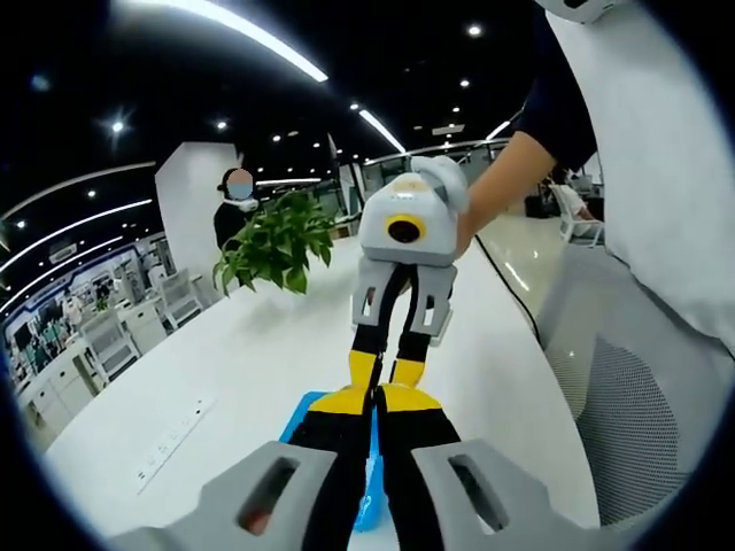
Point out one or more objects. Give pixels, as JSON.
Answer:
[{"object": "container", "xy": [304, 404]}]

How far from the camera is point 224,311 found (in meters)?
0.861

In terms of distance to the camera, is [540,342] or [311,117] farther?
[311,117]

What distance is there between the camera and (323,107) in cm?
309.9

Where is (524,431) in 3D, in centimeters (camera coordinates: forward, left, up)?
(19.4, -17.3, -17.6)

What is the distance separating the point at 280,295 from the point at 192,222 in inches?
101.81

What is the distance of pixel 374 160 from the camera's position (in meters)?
5.224

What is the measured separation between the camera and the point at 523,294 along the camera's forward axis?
198.9 cm

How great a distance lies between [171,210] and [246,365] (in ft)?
11.208

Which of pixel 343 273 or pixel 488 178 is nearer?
pixel 488 178

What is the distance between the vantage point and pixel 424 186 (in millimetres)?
162

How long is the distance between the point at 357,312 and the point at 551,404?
0.269 metres

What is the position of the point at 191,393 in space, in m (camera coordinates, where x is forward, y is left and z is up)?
(0.375, 0.397, -0.255)

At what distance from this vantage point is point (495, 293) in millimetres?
516

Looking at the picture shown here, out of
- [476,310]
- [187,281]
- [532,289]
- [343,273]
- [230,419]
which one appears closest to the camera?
[230,419]

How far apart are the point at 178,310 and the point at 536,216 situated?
20.895ft

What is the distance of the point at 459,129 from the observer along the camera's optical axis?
4.602 meters

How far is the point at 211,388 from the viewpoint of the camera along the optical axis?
388mm
